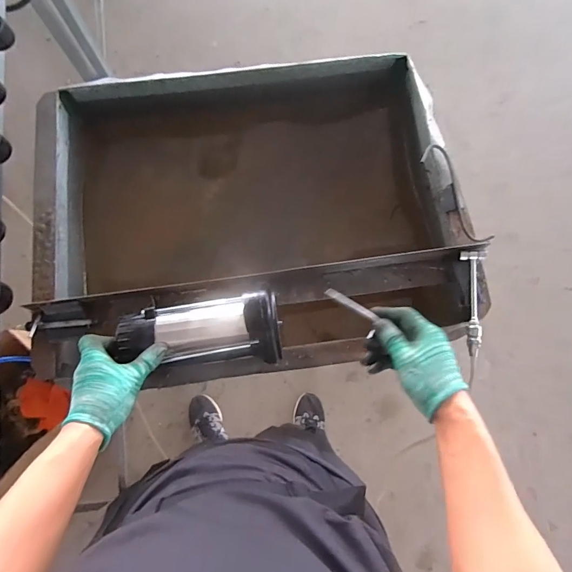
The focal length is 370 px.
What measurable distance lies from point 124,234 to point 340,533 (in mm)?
671

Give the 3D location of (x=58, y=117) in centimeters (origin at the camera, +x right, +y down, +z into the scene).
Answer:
(-44.5, -32.9, 72.5)

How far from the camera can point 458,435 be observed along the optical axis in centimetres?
40.5

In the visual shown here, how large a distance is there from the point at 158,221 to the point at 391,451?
111.1 centimetres

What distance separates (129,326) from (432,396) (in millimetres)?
413

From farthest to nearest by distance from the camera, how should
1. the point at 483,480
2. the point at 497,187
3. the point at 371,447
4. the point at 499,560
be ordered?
the point at 497,187
the point at 371,447
the point at 483,480
the point at 499,560

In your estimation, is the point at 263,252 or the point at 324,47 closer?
the point at 263,252

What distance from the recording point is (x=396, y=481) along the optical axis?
50.48 inches

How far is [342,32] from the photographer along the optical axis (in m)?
1.88

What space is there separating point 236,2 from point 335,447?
204.1 cm

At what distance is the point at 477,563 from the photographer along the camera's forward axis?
35.2 centimetres

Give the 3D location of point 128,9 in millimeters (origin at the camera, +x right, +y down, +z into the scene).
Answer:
(-689, -1208, 1623)

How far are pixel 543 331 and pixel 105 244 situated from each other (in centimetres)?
166.2

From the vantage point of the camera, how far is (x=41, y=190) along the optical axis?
26.50 inches

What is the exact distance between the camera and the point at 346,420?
1368 millimetres

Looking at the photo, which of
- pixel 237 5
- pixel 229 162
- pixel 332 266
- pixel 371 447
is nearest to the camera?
pixel 332 266

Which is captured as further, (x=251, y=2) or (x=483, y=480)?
(x=251, y=2)

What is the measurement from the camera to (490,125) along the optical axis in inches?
61.95

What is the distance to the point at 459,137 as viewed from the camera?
155.5 cm

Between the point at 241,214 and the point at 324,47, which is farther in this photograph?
the point at 324,47

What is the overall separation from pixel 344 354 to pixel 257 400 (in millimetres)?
852

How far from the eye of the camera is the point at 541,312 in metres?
1.52

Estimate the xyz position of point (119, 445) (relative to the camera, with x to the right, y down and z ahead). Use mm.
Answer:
(-519, 495, 1155)
